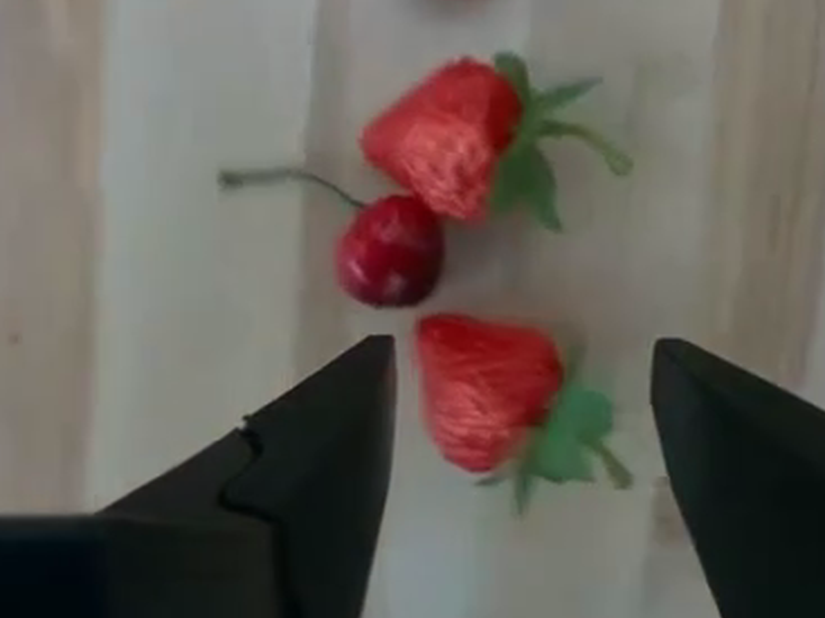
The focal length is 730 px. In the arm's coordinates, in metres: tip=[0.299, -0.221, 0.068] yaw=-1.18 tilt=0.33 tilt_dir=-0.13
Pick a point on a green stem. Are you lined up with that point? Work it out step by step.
Green stem: pixel (237, 178)
Going straight down, the gripper lands at: (471, 316)
Gap right in the image ≈ -0.050 m
Gap up in the image ≈ 0.030 m
Image right, in the arm's axes = (cos(yaw), sin(yaw)) = (cos(-1.18), sin(-1.18)) = (0.381, -0.925)
Image up, in the arm's axes = (-sin(yaw), cos(yaw)) = (0.925, 0.381)
Move = gap right × image right + gap up × image up = -0.050 × (0.381, -0.925) + 0.030 × (0.925, 0.381) = (0.009, 0.058) m
Target = tip + move = (0.299, -0.221) + (0.009, 0.058) = (0.308, -0.163) m
Length of the move = √(0.009² + 0.058²) = 0.059 m
Lined up (within 0.02 m)? 0.059 ≥ 0.02, so no
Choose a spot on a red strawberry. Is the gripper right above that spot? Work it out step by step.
Red strawberry: pixel (450, 142)
Going straight down, the gripper lands at: (471, 316)
Gap right in the image ≈ -0.006 m
Gap up in the image ≈ 0.036 m
Image right, in the arm's axes = (cos(yaw), sin(yaw)) = (cos(-1.18), sin(-1.18)) = (0.381, -0.925)
Image up, in the arm's axes = (-sin(yaw), cos(yaw)) = (0.925, 0.381)
Move = gap right × image right + gap up × image up = -0.006 × (0.381, -0.925) + 0.036 × (0.925, 0.381) = (0.031, 0.019) m
Target = tip + move = (0.299, -0.221) + (0.031, 0.019) = (0.330, -0.202) m
Length of the move = √(0.031² + 0.019²) = 0.036 m
Lined up (within 0.02 m)? 0.036 ≥ 0.02, so no
